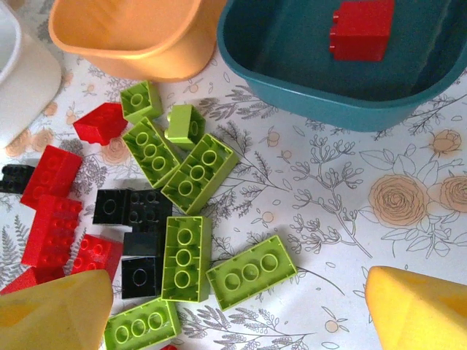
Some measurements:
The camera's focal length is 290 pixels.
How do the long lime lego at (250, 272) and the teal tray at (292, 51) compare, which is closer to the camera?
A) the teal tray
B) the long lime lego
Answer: B
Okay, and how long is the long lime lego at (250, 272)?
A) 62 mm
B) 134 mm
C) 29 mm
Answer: A
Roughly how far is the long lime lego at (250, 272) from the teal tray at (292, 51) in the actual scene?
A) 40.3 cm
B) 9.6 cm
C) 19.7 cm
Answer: C
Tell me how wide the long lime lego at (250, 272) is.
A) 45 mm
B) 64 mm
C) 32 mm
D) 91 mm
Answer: C
